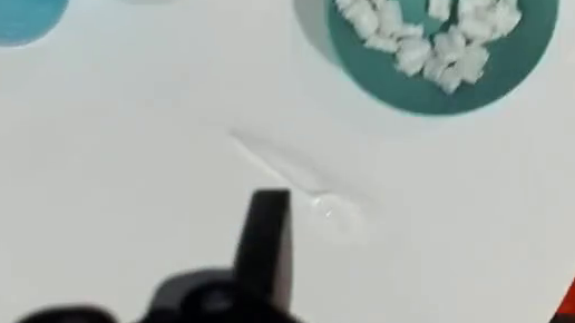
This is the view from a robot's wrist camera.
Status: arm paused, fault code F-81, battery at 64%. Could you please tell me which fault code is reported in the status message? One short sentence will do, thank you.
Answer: The reported fault code is F-81.
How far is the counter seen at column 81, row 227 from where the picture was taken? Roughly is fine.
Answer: Somewhere near 0.73 m.
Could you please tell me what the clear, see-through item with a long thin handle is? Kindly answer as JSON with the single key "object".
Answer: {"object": "spoon"}
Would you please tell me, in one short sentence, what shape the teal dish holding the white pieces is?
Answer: The teal dish is round.
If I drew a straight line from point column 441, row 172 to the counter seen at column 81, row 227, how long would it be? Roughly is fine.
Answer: 0.32 m or so.
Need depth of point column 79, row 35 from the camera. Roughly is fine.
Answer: Roughly 0.65 m from the viewpoint.
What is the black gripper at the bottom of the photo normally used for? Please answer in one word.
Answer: Grasping
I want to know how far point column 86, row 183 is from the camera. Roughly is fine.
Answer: Depth: 0.71 m.
